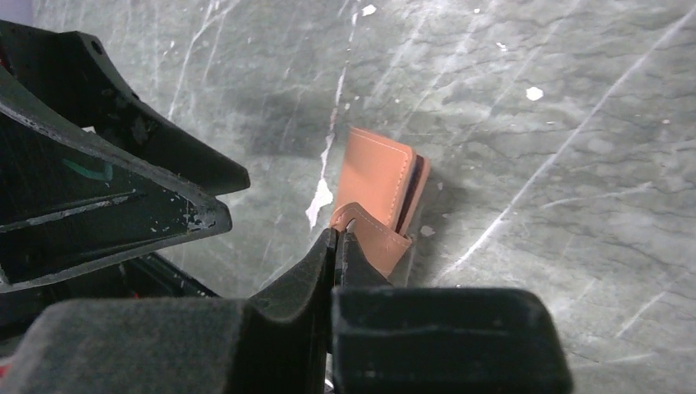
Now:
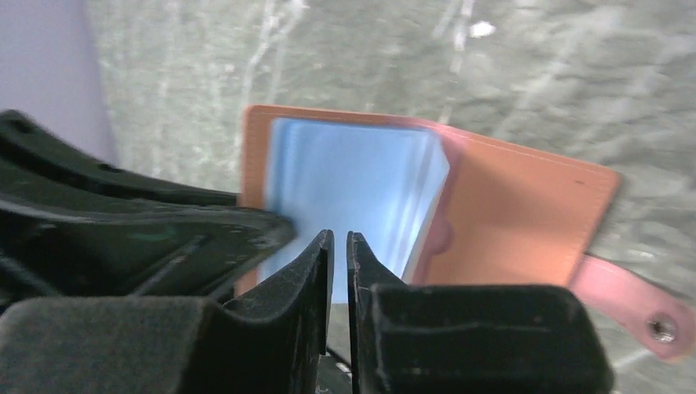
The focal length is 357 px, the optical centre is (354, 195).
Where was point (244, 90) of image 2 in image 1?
[184, 63]
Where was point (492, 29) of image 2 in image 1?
[376, 9]
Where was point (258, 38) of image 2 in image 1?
[202, 18]
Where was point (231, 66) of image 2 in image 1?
[174, 43]
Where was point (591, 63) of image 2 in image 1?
[434, 32]
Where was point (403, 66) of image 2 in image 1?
[314, 38]
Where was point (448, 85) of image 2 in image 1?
[345, 51]
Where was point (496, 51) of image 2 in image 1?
[378, 25]
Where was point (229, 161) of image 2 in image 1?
hidden
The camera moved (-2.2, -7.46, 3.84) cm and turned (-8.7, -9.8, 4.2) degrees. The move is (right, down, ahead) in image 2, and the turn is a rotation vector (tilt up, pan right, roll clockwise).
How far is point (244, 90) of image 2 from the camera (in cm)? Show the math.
In image 1: (184, 63)
Lens distortion: small
Corrected for the turn = (184, 63) rotated by (8.7, 9.8, -4.2) degrees = (235, 20)
Disparity in y = 20 - 90 = -70 px
Pixels from centre = 20 - 195 = -175 px
Depth = (focal length · move down - pixels from centre · move ahead) / disparity = (357 · (-7.46) - (-175) · 3.84) / (-70) = (-2663.22 - (-672)) / (-70) = -1991.22 / (-70) = 28.4 cm
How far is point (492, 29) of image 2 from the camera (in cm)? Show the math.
In image 1: (376, 9)
Lens distortion: small
Corrected for the turn = (376, 9) rotated by (8.7, 9.8, -4.2) degrees = (426, -76)
Disparity in y = -76 - 29 = -105 px
Pixels from centre = -76 - 195 = -271 px
Depth = (focal length · move down - pixels from centre · move ahead) / disparity = (357 · (-7.46) - (-271) · 3.84) / (-105) = (-2663.22 - (-1040.64)) / (-105) = -1622.58 / (-105) = 15.5 cm
